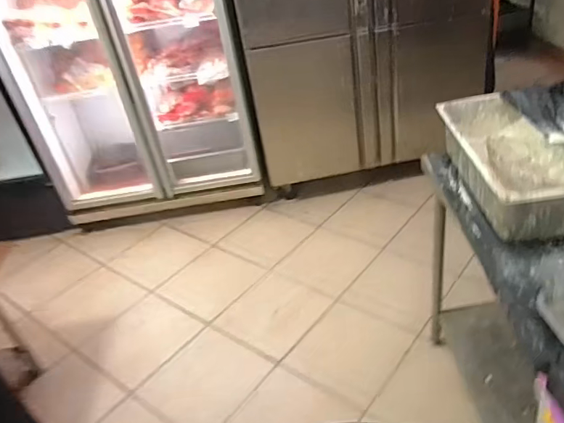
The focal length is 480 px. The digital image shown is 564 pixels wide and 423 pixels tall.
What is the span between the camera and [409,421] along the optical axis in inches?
65.93

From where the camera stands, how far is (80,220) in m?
2.781

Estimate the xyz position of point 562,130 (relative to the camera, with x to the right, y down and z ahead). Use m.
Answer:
(0.721, -0.207, 1.164)

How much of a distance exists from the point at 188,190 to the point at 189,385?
1238 mm

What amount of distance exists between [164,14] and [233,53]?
0.404m

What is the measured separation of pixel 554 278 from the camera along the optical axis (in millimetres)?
820

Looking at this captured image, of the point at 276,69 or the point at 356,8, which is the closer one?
the point at 356,8

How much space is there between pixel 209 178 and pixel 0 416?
1.578 m

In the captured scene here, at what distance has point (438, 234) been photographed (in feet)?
4.870

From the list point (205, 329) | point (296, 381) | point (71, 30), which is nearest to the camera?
point (296, 381)

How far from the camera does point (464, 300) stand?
2017 mm

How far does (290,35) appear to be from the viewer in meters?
2.287

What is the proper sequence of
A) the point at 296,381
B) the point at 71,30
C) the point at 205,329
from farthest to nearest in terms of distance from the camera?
the point at 71,30, the point at 205,329, the point at 296,381

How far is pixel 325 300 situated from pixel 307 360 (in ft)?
1.115

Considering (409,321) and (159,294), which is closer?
(409,321)

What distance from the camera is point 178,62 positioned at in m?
2.529

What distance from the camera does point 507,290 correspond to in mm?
923

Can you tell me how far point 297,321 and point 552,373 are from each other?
1433mm

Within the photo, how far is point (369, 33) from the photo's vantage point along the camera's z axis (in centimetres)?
225.4

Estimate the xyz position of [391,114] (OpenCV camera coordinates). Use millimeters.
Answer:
(588, -513, 2502)

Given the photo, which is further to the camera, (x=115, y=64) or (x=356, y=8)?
(x=115, y=64)

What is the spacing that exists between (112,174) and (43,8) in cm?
83.2

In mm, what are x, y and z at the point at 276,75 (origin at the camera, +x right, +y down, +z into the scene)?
(-13, -670, 2410)
